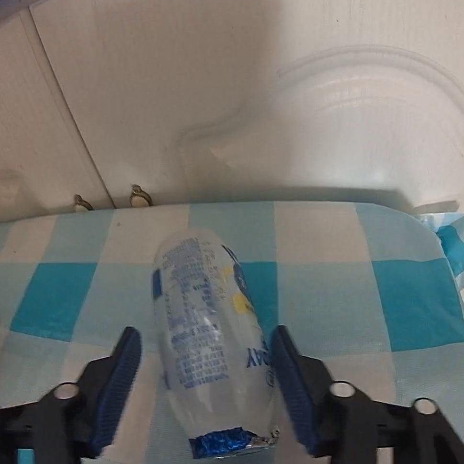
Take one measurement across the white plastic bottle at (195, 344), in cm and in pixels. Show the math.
True size ≈ 3.9 cm
Endpoints: (160, 352), (261, 332)
Size in pixels = √((261 - 160)² + (352 - 332)²) = 103 px
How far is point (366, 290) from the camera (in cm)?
13.6
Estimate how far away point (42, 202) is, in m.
0.223
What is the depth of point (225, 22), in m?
0.114
